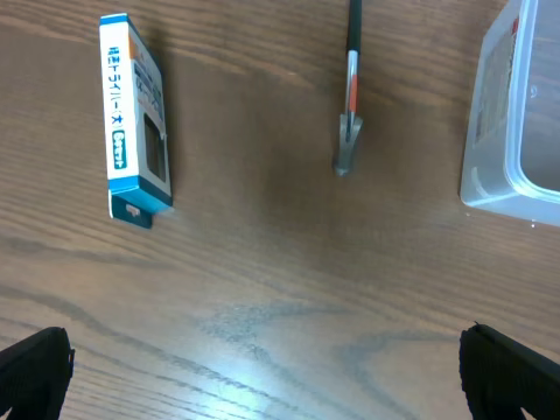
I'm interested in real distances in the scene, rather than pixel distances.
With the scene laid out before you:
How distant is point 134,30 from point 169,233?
0.160 metres

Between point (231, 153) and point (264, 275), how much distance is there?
0.356ft

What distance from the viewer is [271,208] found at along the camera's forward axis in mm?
320

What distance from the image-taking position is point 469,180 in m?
0.306

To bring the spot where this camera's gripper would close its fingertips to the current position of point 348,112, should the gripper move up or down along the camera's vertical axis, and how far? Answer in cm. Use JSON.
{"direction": "up", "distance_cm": 10.6}

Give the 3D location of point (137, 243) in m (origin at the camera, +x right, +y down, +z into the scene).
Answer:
(-0.120, 0.028, 0.316)

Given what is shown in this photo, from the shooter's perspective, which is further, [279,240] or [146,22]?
[146,22]

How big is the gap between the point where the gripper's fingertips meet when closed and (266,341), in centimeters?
21.8

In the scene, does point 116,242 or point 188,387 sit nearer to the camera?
point 188,387

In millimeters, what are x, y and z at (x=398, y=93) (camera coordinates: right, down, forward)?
(104, -103, 336)

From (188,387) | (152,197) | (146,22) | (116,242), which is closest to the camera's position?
(152,197)

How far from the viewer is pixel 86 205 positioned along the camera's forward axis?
323 mm

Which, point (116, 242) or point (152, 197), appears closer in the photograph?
point (152, 197)

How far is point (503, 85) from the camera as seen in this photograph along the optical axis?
10.01 inches

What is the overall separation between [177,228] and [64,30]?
0.223 metres

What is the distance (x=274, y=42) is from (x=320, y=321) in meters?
0.249

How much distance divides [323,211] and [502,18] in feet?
0.675

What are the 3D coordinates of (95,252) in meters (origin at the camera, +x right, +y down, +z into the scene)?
(-0.156, 0.036, 0.316)

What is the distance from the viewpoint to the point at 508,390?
77 millimetres

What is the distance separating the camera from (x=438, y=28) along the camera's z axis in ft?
1.136

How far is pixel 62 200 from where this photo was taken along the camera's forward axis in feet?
1.063

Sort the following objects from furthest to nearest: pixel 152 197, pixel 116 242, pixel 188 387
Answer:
pixel 116 242 → pixel 188 387 → pixel 152 197

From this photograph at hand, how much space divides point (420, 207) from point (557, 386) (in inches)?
10.40

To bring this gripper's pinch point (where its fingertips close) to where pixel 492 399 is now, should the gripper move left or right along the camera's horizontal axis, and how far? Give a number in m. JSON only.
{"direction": "right", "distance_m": 0.049}

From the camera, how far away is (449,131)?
0.329 metres

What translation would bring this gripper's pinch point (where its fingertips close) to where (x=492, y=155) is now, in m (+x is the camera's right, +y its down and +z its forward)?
(0.145, -0.070, 0.159)

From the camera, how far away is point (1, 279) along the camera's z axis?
31.3 centimetres
